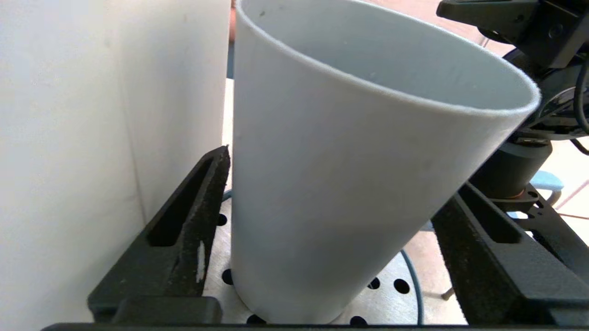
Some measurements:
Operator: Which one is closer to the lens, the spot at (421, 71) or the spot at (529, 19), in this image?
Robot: The spot at (421, 71).
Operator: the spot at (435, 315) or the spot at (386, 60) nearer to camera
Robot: The spot at (386, 60).
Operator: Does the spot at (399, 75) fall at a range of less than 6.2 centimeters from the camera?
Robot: No.
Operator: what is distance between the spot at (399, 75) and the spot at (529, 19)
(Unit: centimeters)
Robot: About 25.1 centimeters.
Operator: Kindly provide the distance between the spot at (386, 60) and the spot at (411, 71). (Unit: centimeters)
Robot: About 1.0 centimeters.
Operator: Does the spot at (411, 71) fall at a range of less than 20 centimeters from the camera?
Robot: Yes.
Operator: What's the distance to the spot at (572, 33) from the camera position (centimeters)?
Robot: About 23.5 centimeters.
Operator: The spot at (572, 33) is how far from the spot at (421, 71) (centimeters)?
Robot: About 23.8 centimeters.
